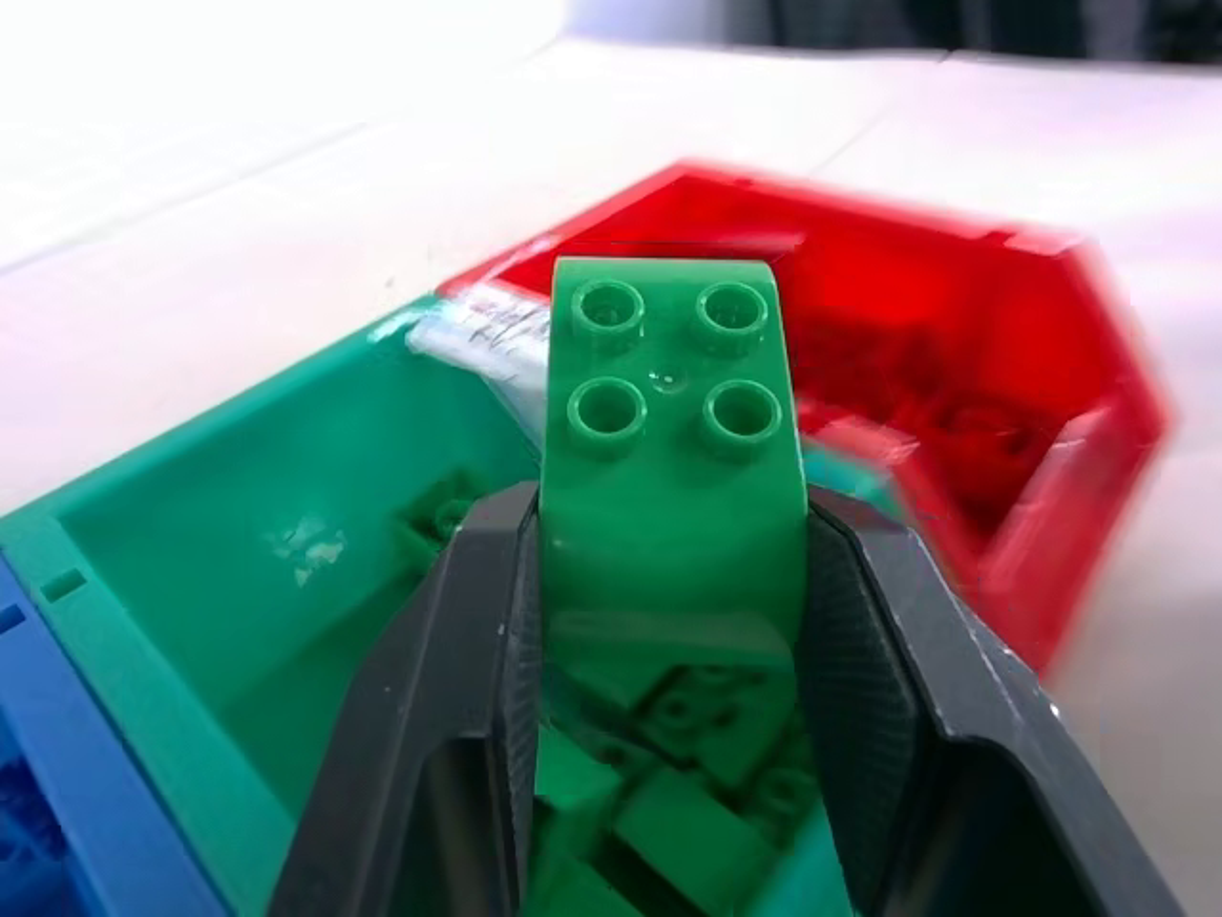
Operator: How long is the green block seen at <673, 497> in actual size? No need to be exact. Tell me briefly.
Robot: It measures roughly 2 inches.
